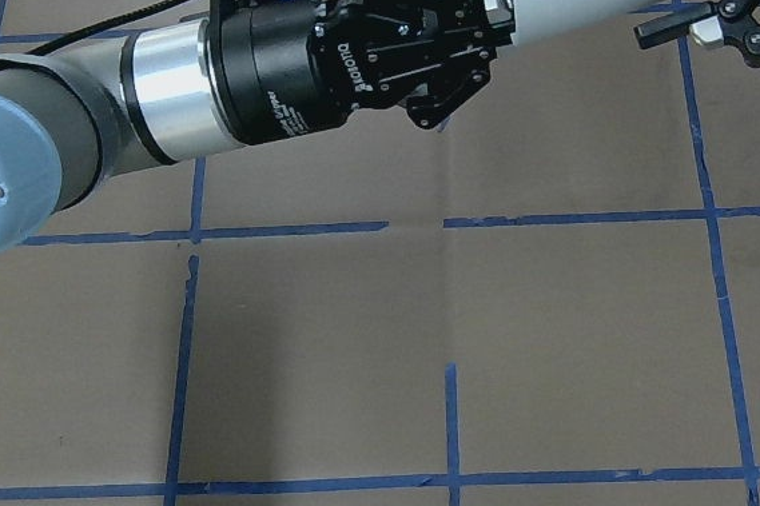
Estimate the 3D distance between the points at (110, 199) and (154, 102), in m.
0.449
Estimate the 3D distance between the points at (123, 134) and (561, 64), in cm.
55.1
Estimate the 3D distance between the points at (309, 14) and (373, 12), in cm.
3.4
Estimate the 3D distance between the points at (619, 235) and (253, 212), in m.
0.349
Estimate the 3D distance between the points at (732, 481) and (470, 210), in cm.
33.3
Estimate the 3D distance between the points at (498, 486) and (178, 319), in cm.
32.9
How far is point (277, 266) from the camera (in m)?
0.873
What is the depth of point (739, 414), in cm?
79.7
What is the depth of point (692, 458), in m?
0.782
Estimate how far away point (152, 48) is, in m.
0.501
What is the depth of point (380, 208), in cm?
89.8
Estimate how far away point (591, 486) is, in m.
0.776
